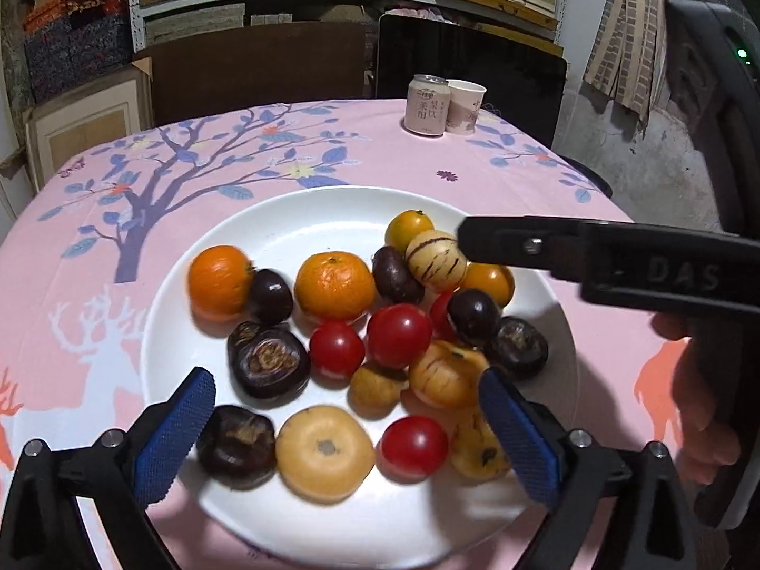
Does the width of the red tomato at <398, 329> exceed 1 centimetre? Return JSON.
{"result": true}

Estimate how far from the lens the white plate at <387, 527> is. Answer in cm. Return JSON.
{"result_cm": 11.8}

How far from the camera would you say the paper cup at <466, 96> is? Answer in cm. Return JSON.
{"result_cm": 41.9}

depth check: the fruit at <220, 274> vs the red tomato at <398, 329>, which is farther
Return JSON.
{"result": "fruit"}

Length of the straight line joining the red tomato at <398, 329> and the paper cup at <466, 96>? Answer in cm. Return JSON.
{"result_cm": 44.1}

